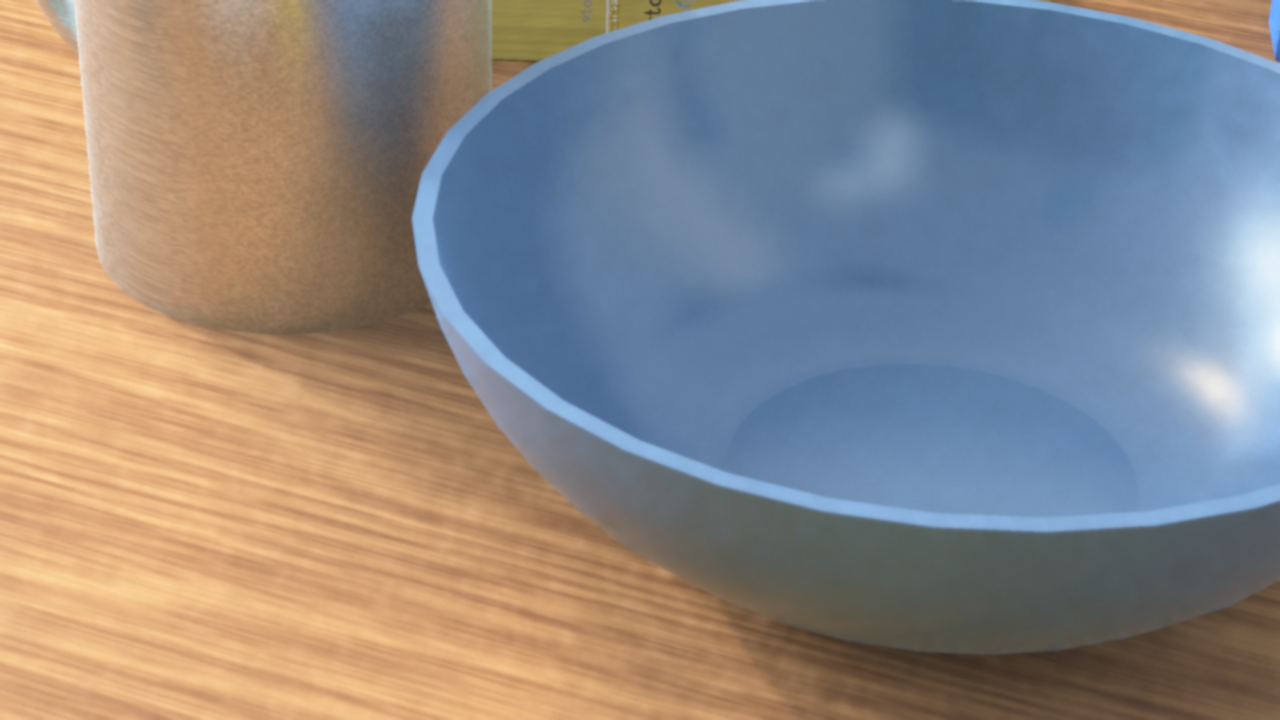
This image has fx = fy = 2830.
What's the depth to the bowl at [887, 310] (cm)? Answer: about 47.6 centimeters
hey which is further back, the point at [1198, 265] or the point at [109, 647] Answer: the point at [1198, 265]
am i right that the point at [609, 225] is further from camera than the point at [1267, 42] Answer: no
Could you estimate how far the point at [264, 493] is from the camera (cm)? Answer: about 43.7 centimeters
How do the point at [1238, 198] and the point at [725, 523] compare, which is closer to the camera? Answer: the point at [725, 523]
